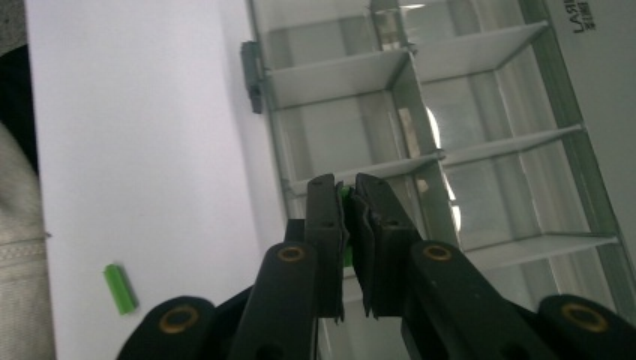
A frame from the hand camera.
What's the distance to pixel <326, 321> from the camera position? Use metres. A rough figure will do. Maybe 0.16m.
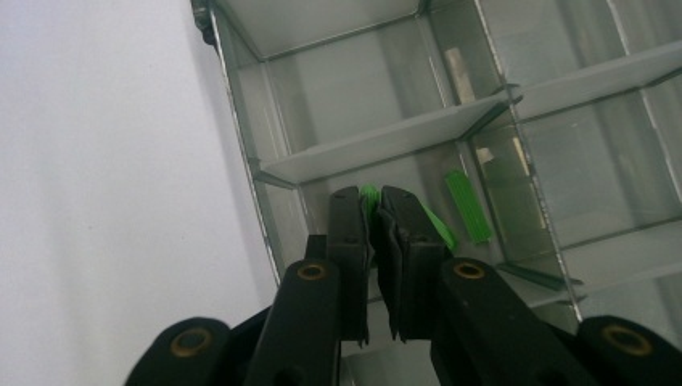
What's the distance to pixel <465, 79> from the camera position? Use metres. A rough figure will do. Maybe 0.12m.
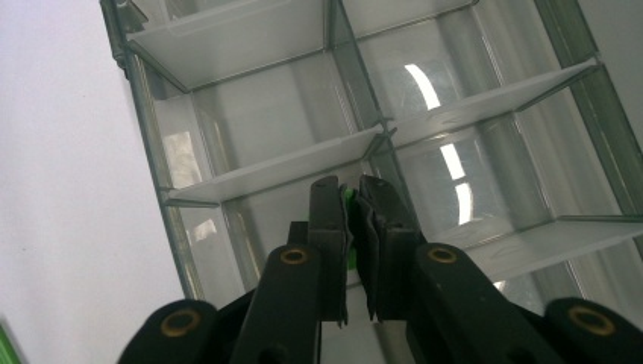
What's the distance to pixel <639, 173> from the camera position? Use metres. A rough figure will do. Maybe 0.09m.
